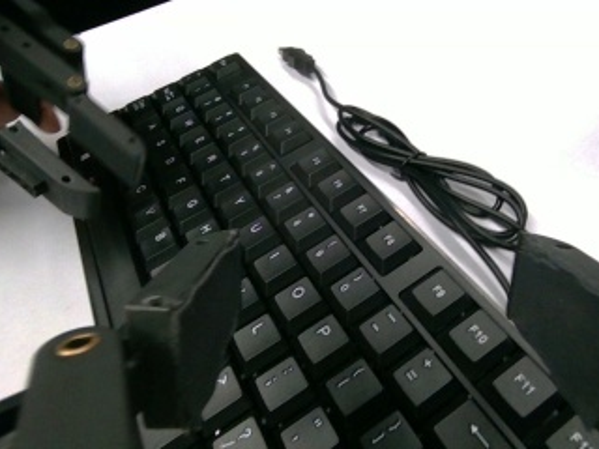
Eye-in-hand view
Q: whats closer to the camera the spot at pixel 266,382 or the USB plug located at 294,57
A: spot at pixel 266,382
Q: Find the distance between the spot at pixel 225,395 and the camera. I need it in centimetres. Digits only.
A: 13.4
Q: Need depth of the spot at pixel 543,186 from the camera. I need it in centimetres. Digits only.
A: 18.0
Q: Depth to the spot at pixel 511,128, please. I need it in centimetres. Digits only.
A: 20.8
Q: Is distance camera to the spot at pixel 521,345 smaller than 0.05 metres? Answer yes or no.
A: No.
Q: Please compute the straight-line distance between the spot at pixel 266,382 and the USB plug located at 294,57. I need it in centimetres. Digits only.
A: 22.4
